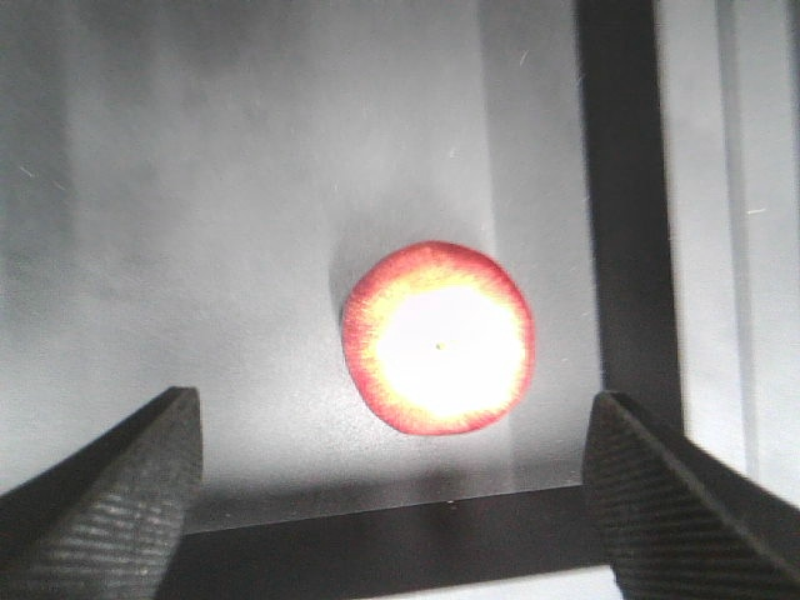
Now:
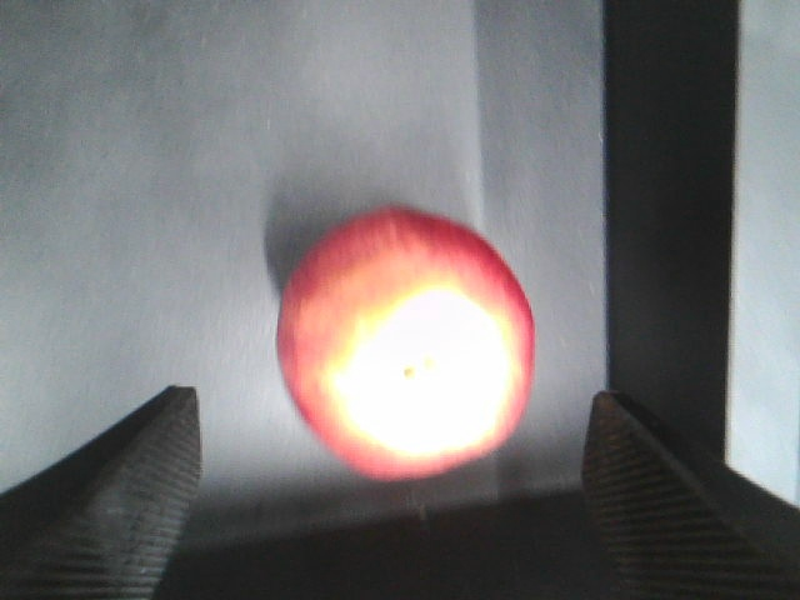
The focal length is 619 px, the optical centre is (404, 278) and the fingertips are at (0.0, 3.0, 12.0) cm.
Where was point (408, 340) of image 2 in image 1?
[438, 323]
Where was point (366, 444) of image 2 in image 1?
[407, 406]
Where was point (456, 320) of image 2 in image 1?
[474, 310]
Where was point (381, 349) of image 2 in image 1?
[419, 329]
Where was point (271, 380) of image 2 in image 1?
[331, 380]
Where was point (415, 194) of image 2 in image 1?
[444, 238]
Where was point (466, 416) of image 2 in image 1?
[483, 386]
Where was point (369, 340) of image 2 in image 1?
[407, 318]
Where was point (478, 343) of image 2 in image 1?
[490, 328]
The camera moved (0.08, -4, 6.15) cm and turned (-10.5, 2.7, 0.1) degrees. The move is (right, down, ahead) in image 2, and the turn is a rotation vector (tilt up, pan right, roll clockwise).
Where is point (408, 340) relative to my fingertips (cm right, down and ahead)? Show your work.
In image 1: (438, 323)
Lens distortion: small
Without the rotation = (438, 323) rotated by (10.5, -2.7, -0.1) degrees = (409, 209)
Shift in y = 209 - 340 = -131 px
Pixels from centre = 209 - 278 = -69 px
Depth = (focal length × move down - pixels from centre × move ahead) / shift = (619 × (-4) - (-69) × 6.15) / (-131) = (-2476 - (-424.35)) / (-131) = -2051.65 / (-131) = 15.7 cm
Right of the camera = (x - centre x) × depth / focal length = (408 - 404) × 15.7 / 619 = 0.1 cm
Down from the camera = (y - centre y) × depth / focal length = (340 - 278) × 15.7 / 619 = 1.6 cm
Offset = (right, down, depth) - fingertips = (0.1, 1.6, 15.7) - (0.0, 3.0, 12.0) = (0.1, -1.4, 3.7) cm
Would the fingertips close on that exact spot? no
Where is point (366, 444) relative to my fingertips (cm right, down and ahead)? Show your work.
In image 1: (407, 406)
Lens distortion: small
Without the rotation = (407, 406) rotated by (10.5, -2.7, -0.1) degrees = (378, 291)
Shift in y = 291 - 444 = -153 px
Pixels from centre = 291 - 278 = 13 px
Depth = (focal length × move down - pixels from centre × move ahead) / shift = (619 × (-4) - 13 × 6.15) / (-153) = (-2476 - 79.95) / (-153) = -2555.95 / (-153) = 16.7 cm
Right of the camera = (x - centre x) × depth / focal length = (366 - 404) × 16.7 / 619 = -1.0 cm
Down from the camera = (y - centre y) × depth / focal length = (444 - 278) × 16.7 / 619 = 4.5 cm
Offset = (right, down, depth) - fingertips = (-1.0, 4.5, 16.7) - (0.0, 3.0, 12.0) = (-1.0, 1.5, 4.7) cm
Would the fingertips close on that exact spot? no
